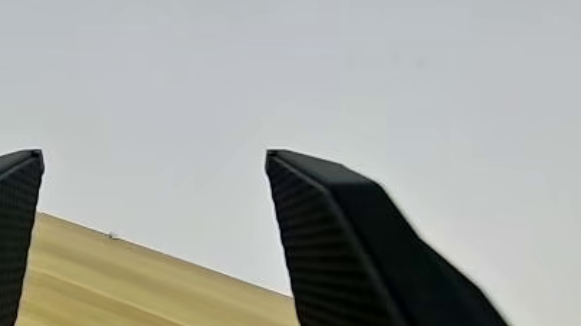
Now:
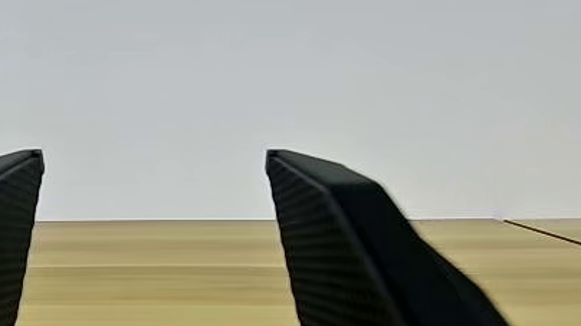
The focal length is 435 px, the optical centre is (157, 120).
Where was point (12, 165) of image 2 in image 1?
on the gripper
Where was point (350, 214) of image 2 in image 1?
on the gripper
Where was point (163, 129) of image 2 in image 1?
hidden
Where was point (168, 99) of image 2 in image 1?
hidden
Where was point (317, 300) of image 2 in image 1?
on the gripper
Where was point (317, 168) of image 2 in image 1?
on the gripper
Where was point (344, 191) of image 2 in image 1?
on the gripper
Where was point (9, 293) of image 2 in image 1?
on the gripper
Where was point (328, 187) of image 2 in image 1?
on the gripper
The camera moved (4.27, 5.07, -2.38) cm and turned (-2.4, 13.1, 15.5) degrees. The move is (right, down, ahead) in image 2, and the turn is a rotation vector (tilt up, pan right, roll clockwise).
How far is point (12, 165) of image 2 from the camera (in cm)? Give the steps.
Match in image 1: it moves with the camera, so can't triangulate
Estimated depth ≈ 8.7 cm
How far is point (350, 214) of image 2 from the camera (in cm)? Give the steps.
Match in image 1: it moves with the camera, so can't triangulate
Estimated depth ≈ 6.5 cm
